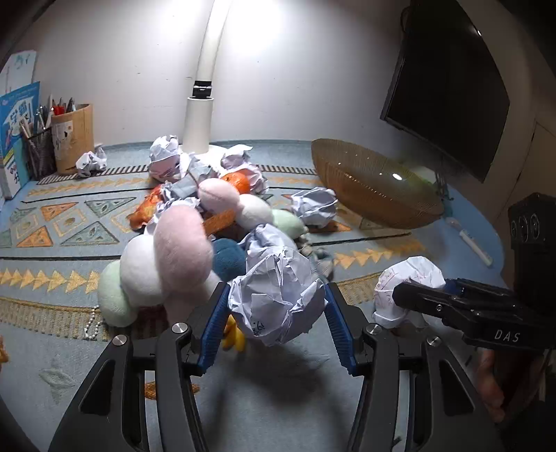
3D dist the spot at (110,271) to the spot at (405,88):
56.8 cm
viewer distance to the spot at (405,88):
32.3 cm
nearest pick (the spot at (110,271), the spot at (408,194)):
the spot at (110,271)
